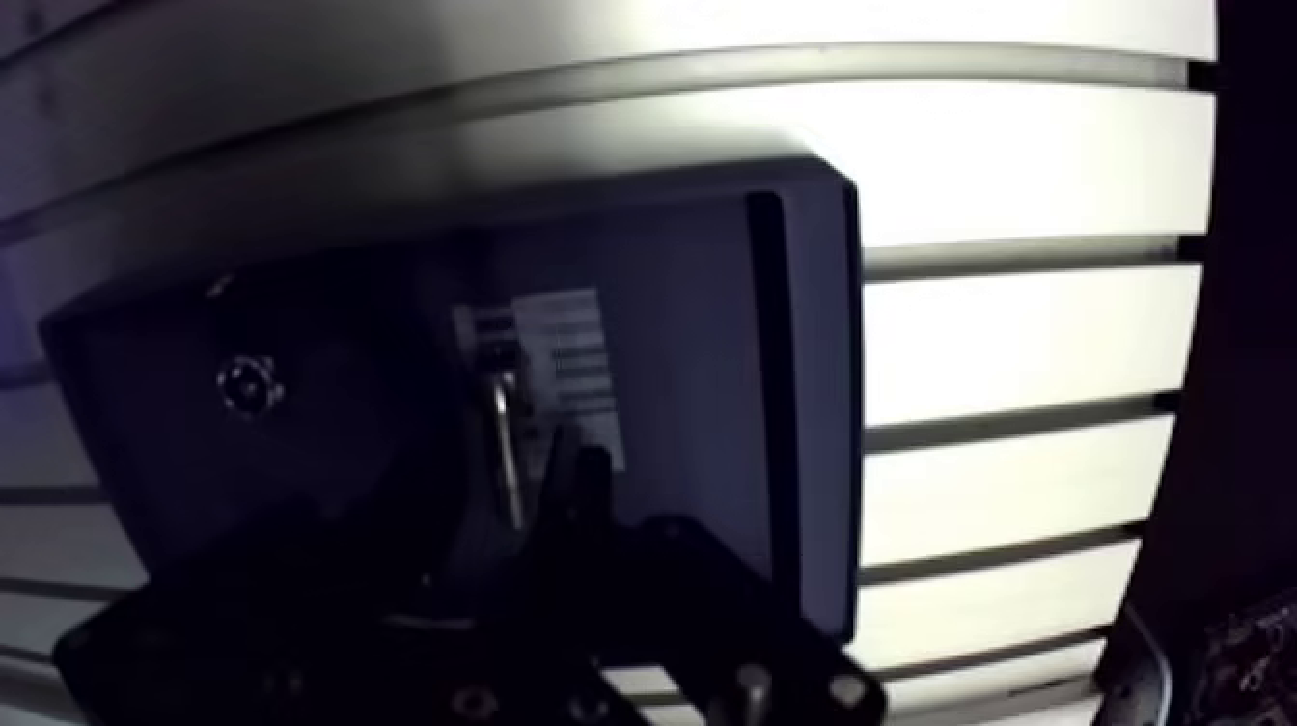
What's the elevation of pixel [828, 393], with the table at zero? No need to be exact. 3 centimetres
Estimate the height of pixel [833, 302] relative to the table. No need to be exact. 3 centimetres
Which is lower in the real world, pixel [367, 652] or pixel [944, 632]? pixel [944, 632]
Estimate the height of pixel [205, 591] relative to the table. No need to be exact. 9 centimetres
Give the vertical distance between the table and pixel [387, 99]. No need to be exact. 0 centimetres
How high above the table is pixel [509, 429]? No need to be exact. 2 centimetres
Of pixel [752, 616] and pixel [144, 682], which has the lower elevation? pixel [752, 616]
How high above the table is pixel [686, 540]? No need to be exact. 7 centimetres
